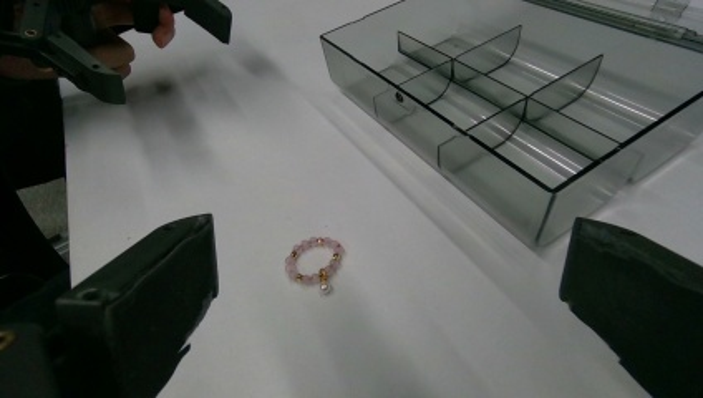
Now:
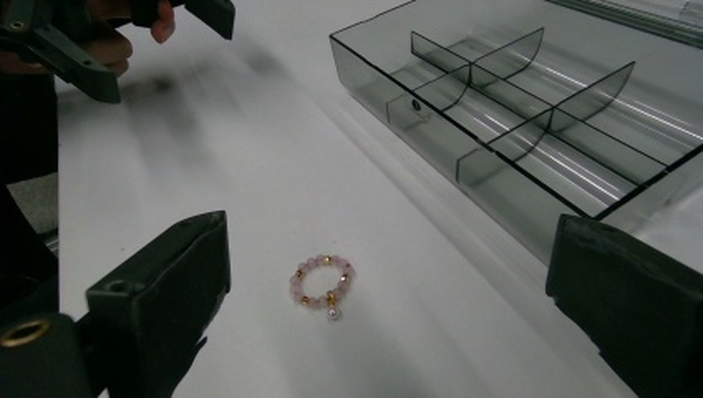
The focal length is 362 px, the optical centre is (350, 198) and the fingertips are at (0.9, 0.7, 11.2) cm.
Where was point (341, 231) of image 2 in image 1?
[332, 215]
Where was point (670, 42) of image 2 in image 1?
[632, 35]
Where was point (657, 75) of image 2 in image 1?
[626, 67]
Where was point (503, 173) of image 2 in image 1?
[483, 159]
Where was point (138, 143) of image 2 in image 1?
[141, 142]
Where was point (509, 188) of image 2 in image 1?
[489, 173]
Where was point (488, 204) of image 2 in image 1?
[470, 189]
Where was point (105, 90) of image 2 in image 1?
[112, 92]
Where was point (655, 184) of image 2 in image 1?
[609, 160]
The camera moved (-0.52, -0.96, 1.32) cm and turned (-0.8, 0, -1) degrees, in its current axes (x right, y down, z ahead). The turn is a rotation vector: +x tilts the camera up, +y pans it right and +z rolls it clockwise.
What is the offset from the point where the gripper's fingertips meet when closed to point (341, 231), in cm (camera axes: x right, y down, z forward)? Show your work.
Match in image 1: (332, 215)
Lens distortion: small
With the camera's turn undone = (332, 215) rotated by (0.8, 0, 1) degrees = (332, 210)
Shift in y = 210 - 231 = -21 px
Pixels from centre = 210 - 198 = 12 px
Depth = (focal length * move down - pixels from centre * move ahead) / shift = (362 * (-0.96) - 12 * 1.32) / (-21) = (-347.52 - 15.84) / (-21) = -363.36 / (-21) = 17.3 cm
Right of the camera = (x - centre x) * depth / focal length = (341 - 350) * 17.3 / 362 = -0.4 cm
Down from the camera = (y - centre y) * depth / focal length = (231 - 198) * 17.3 / 362 = 1.6 cm
Offset = (right, down, depth) - fingertips = (-0.4, 1.6, 17.3) - (0.9, 0.7, 11.2) = (-1.3, 0.9, 6.1) cm
Between the fingers? no
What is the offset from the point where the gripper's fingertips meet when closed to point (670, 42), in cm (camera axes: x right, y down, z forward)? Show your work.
Match in image 1: (632, 35)
Lens distortion: small
With the camera's turn undone = (632, 35) rotated by (0.8, 0, 1) degrees = (637, 34)
Shift in x = 637 - 670 = -33 px
Pixels from centre = 637 - 350 = 287 px
Depth = (focal length * move right - pixels from centre * move ahead) / shift = (362 * (-0.52) - 287 * 1.32) / (-33) = (-188.24 - 378.84) / (-33) = -567.08 / (-33) = 17.2 cm
Right of the camera = (x - centre x) * depth / focal length = (670 - 350) * 17.2 / 362 = 15.2 cm
Down from the camera = (y - centre y) * depth / focal length = (42 - 198) * 17.2 / 362 = -7.4 cm
Offset = (right, down, depth) - fingertips = (15.2, -7.4, 17.2) - (0.9, 0.7, 11.2) = (14.3, -8.1, 6.0) cm
Between the fingers? no
